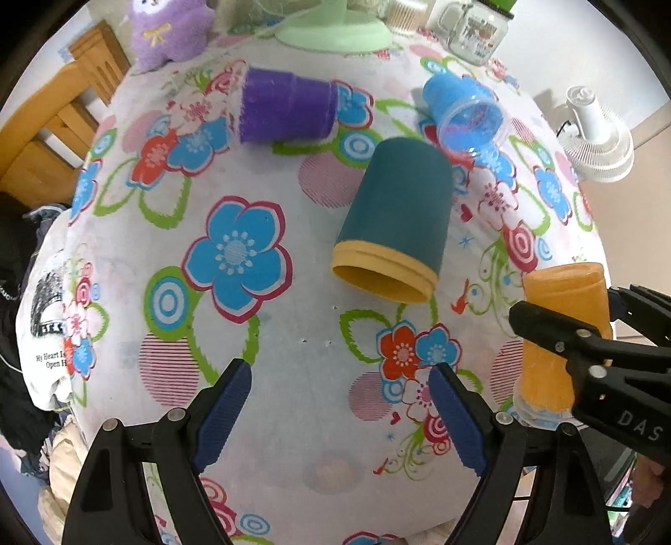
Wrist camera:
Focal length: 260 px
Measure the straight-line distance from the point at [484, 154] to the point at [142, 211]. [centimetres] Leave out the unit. 35.0
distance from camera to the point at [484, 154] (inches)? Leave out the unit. 8.7
